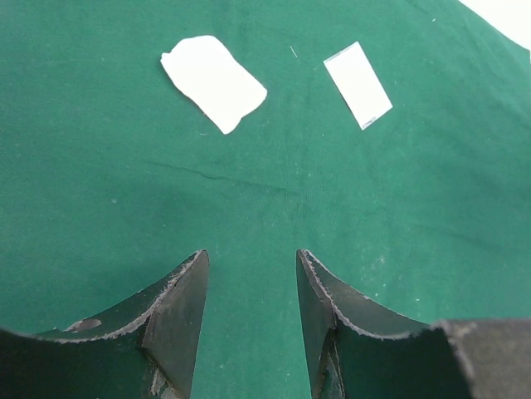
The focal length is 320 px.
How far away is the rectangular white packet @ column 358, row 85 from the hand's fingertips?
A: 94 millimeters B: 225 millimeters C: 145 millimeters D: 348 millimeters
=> B
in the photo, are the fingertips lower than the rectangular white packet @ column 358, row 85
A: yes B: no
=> A
